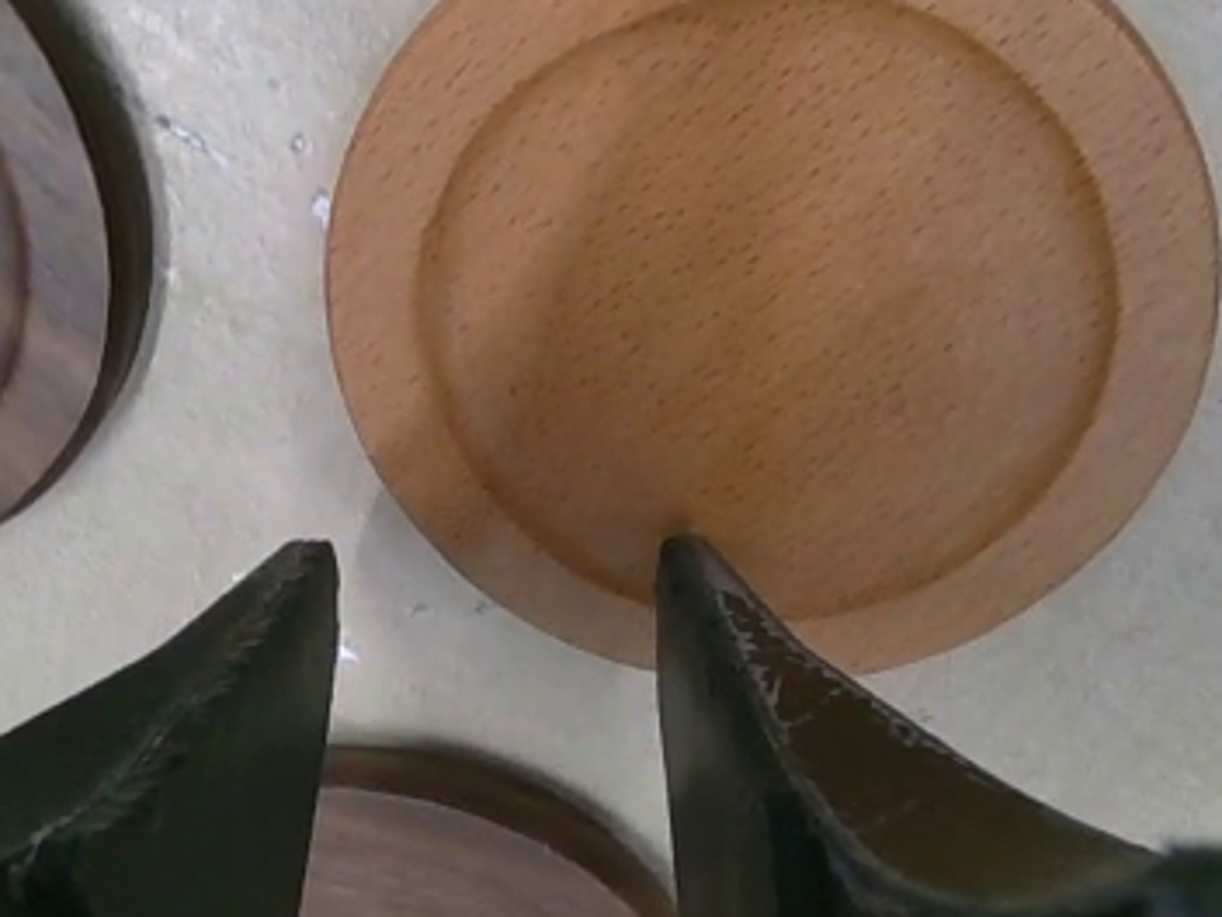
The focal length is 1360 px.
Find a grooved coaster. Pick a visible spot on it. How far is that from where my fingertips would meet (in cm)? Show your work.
Where the fingertips would meet: pixel (494, 569), depth ~ 14.8 cm
Grooved coaster: pixel (772, 224), depth ~ 13.2 cm
Ahead = object depth - fingertip depth = 13.2 - 14.8 = -1.6 cm
Right of the fingertips ~ 2.8 cm
Down from the fingertips ~ -3.6 cm
Straight-line distance = sqrt(ahead**2 + right**2 + down**2) = sqrt((-1.6)**2 + 2.8**2 + (-3.6)**2) = 4.8 cm
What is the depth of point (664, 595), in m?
0.135
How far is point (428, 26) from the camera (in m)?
0.129
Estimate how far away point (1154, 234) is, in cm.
12.7
